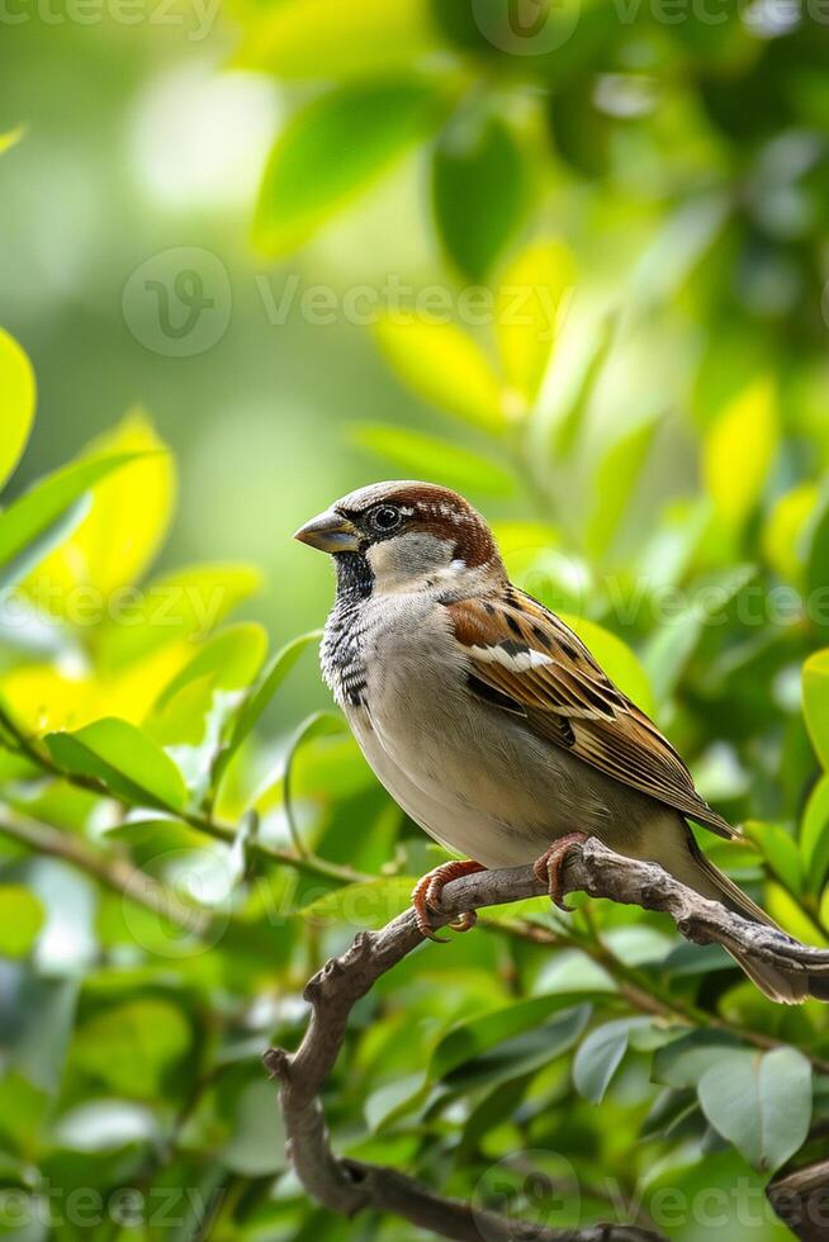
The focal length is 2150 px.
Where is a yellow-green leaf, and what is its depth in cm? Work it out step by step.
Location: (113, 521)
Edges: (60, 615), (161, 440)
Size in pixels = √((161 - 60)² + (615 - 440)²) = 202 px
Physical size ≈ 4.6 cm
Distance = focal length · physical size / size in pixels = 2150 · 4.6 / 202 = 49.0 cm
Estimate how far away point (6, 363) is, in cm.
40.2
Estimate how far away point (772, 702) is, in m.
0.462
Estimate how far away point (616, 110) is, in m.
0.555
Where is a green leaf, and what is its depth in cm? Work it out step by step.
Location: (336, 156)
Edges: (255, 232), (418, 81)
Size in pixels = √((418 - 255)² + (232 - 81)²) = 222 px
Physical size ≈ 5.3 cm
Distance = focal length · physical size / size in pixels = 2150 · 5.3 / 222 = 51.3 cm
